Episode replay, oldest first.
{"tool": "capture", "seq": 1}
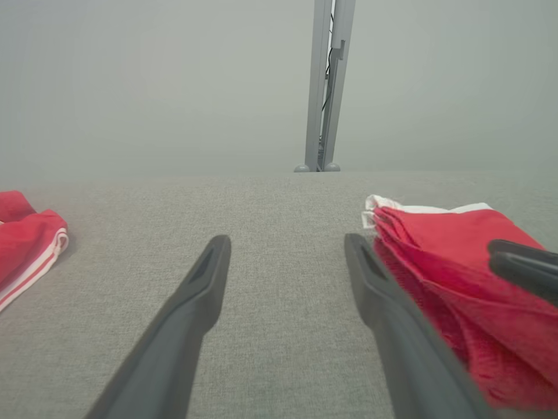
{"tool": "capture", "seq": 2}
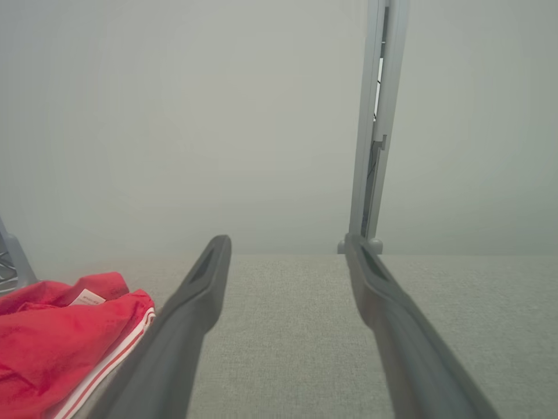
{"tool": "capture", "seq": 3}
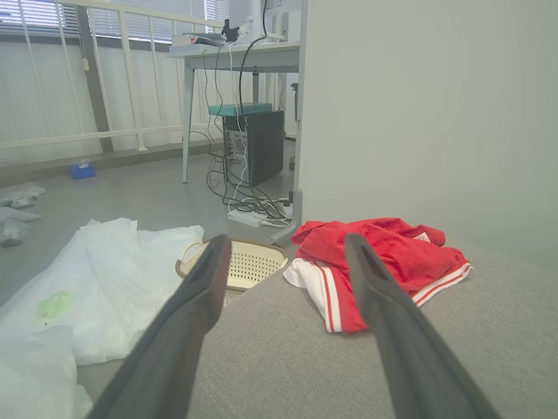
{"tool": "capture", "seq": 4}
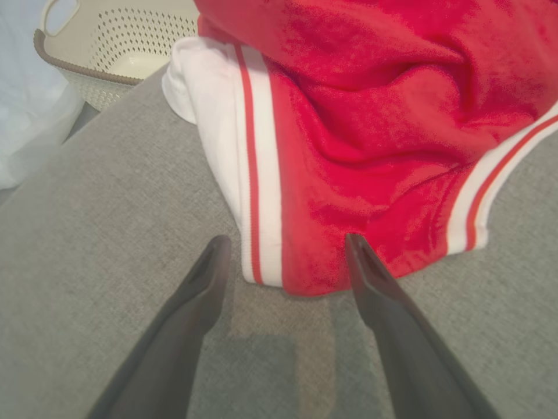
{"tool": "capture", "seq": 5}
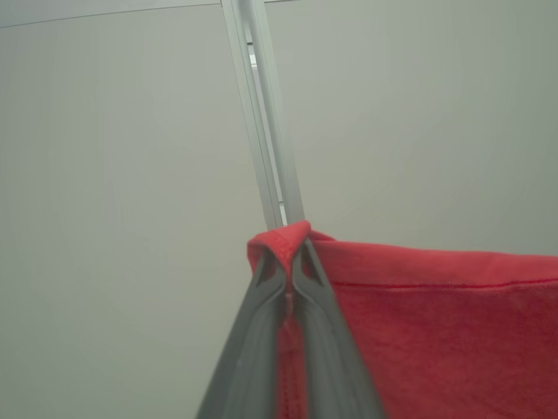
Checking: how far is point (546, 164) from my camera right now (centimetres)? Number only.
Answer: 58.4
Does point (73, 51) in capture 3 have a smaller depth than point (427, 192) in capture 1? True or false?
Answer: False
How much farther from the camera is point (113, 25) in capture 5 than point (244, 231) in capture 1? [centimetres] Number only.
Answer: 20.2
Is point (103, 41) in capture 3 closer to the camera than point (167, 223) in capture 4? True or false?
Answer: False
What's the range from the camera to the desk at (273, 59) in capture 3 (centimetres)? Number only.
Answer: 112.0
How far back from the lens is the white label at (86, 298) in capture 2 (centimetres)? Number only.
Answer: 30.1
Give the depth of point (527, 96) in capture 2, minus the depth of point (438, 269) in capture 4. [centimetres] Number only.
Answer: 44.3
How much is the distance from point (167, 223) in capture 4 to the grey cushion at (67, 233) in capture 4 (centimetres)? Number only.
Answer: 4.6
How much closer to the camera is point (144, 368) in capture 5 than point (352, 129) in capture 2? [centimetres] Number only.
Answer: 13.1
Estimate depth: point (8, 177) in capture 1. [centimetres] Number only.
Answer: 69.4
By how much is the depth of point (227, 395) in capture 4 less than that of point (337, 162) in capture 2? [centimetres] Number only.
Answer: 55.2
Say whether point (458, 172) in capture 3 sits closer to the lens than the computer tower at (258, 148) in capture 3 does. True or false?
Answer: True
